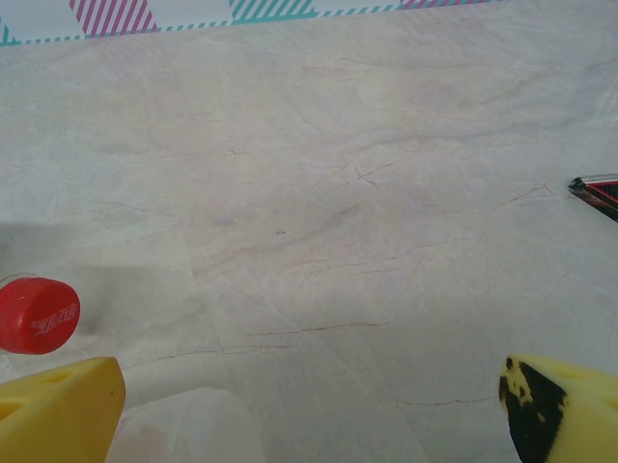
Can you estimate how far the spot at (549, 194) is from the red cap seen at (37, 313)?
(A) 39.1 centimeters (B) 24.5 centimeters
B
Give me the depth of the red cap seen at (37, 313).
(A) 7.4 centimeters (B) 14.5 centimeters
B
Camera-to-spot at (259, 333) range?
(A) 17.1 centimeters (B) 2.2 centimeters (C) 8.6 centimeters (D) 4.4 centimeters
A
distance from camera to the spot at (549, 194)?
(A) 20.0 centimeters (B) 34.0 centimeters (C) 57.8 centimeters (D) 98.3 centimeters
A
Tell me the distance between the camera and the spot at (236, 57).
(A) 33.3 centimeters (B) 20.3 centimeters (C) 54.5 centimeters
A
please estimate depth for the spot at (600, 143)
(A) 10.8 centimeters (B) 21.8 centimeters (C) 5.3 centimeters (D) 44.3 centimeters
B
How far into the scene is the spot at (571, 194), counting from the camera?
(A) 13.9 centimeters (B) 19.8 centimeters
B
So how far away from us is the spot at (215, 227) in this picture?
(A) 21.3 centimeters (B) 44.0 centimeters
A
